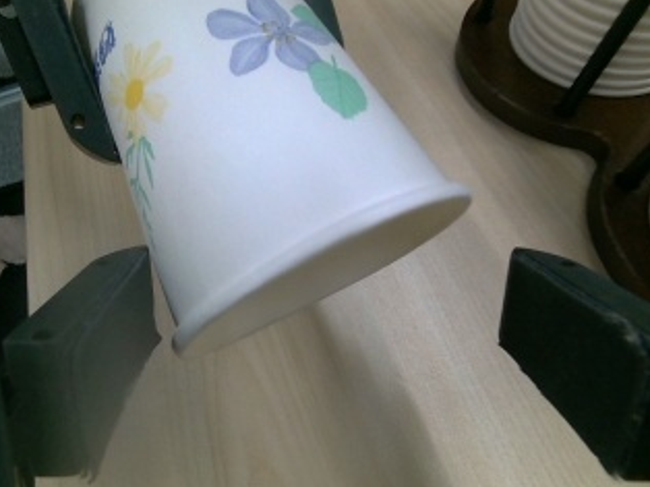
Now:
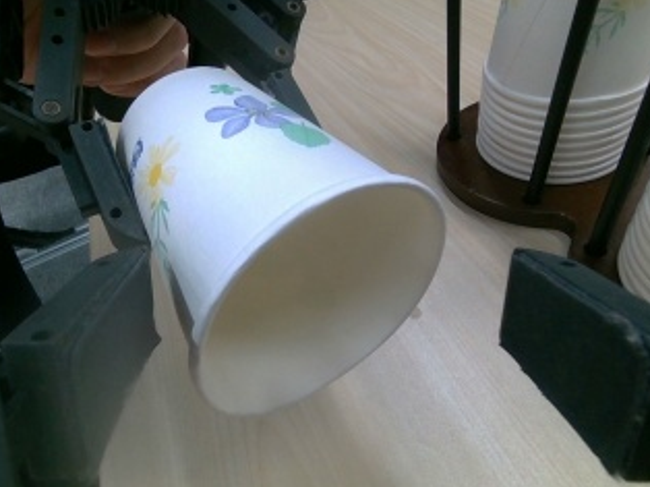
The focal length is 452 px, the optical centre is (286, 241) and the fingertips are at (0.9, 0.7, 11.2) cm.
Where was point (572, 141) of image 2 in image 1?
[637, 44]
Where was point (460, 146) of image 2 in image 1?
[489, 31]
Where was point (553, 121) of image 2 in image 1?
[624, 22]
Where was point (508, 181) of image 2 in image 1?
[541, 84]
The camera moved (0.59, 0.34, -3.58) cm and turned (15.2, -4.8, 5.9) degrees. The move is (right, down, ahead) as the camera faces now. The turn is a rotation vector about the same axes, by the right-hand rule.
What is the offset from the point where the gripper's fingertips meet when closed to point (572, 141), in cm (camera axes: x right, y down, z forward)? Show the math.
Match in image 1: (637, 44)
Lens distortion: small
With the camera's turn undone = (637, 44) rotated by (-15.2, 4.8, -5.9) degrees = (651, 131)
Disparity in x = 651 − 572 = 79 px
Pixels from centre = 651 − 286 = 365 px
Depth = (focal length × move right − pixels from centre × move ahead) ÷ disparity = (452 × 0.59 − 365 × (-3.58)) ÷ 79 = (266.68 − (-1306.7)) ÷ 79 = 1573.38 ÷ 79 = 19.9 cm
Right of the camera ≈ 12.7 cm
Down from the camera ≈ -4.5 cm
Offset = (right, down, depth) − fingertips = (12.7, -4.5, 19.9) − (0.9, 0.7, 11.2) = (11.8, -5.2, 8.7) cm
Between the fingers? no
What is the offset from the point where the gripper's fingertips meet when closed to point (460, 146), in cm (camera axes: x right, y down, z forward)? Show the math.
Match in image 1: (489, 31)
Lens distortion: small
With the camera's turn undone = (489, 31) rotated by (-15.2, 4.8, -5.9) degrees = (500, 138)
Disparity in x = 500 − 460 = 40 px
Pixels from centre = 500 − 286 = 214 px
Depth = (focal length × move right − pixels from centre × move ahead) ÷ disparity = (452 × 0.59 − 214 × (-3.58)) ÷ 40 = (266.68 − (-766.12)) ÷ 40 = 1032.8 ÷ 40 = 25.8 cm
Right of the camera = (x − centre x) × depth ÷ focal length = (460 − 286) × 25.8 ÷ 452 = 9.9 cm
Down from the camera = (y − centre y) × depth ÷ focal length = (146 − 241) × 25.8 ÷ 452 = -5.4 cm
Offset = (right, down, depth) − fingertips = (9.9, -5.4, 25.8) − (0.9, 0.7, 11.2) = (9.0, -6.1, 14.6) cm
Between the fingers? no
